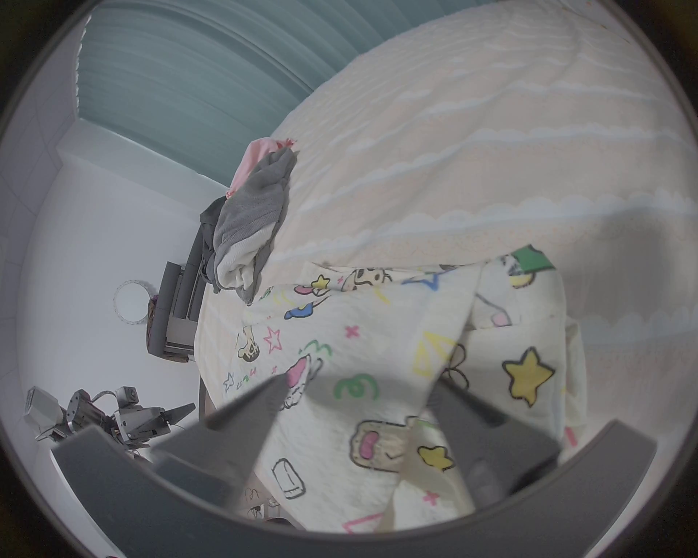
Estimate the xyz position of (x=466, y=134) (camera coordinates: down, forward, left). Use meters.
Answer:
(-0.131, 0.126, -0.106)

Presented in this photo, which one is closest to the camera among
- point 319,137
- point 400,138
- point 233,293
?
point 400,138

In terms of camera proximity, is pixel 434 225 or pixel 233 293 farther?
pixel 233 293

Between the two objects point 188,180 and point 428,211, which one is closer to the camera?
point 428,211

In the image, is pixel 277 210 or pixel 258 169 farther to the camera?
pixel 258 169

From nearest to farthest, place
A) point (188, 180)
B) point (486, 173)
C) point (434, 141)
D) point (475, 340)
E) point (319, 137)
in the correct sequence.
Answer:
point (475, 340)
point (486, 173)
point (434, 141)
point (319, 137)
point (188, 180)

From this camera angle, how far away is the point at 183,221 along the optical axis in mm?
1679

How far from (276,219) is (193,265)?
2105 mm

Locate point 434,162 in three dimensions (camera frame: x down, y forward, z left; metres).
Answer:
(-0.104, 0.143, -0.077)

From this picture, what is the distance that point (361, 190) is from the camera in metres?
0.20

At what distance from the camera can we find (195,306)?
1.70 metres

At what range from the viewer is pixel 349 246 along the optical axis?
0.610 feet

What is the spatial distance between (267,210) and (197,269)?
2.09 meters

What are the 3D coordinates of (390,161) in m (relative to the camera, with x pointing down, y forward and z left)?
(-0.128, 0.182, -0.045)

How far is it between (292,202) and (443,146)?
0.27 meters

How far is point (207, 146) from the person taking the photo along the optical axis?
4.399ft

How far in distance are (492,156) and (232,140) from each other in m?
2.08

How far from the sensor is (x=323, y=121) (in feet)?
1.31

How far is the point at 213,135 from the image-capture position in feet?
4.03

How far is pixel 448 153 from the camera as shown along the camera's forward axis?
0.443ft

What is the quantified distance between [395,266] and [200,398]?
2.93m

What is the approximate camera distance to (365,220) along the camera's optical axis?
182mm

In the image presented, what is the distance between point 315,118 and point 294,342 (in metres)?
0.65
